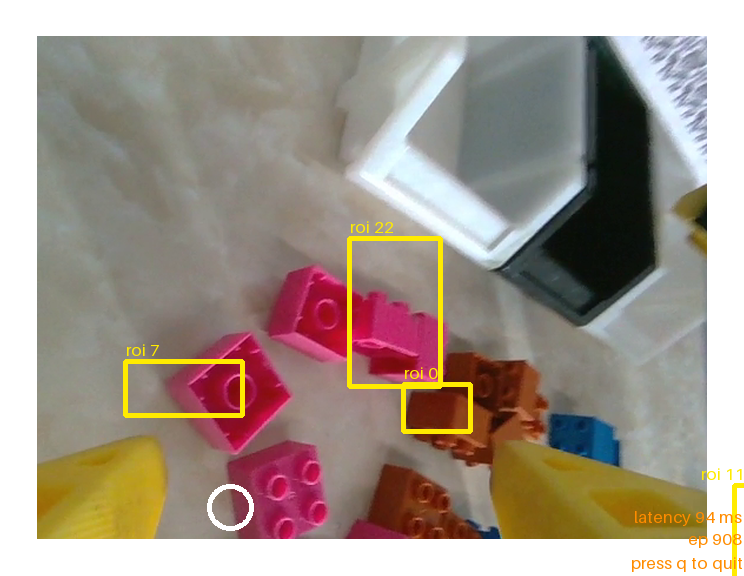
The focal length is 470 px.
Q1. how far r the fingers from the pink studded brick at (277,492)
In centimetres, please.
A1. 9.1

